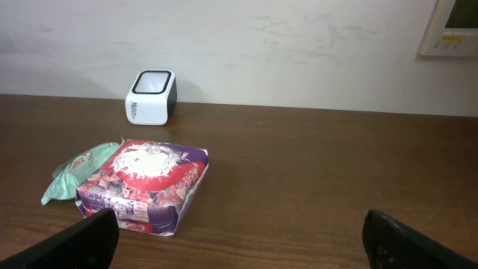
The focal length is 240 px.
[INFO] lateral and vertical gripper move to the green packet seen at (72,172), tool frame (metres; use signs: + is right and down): [-0.22, 0.11]
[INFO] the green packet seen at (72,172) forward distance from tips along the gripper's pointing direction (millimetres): 198
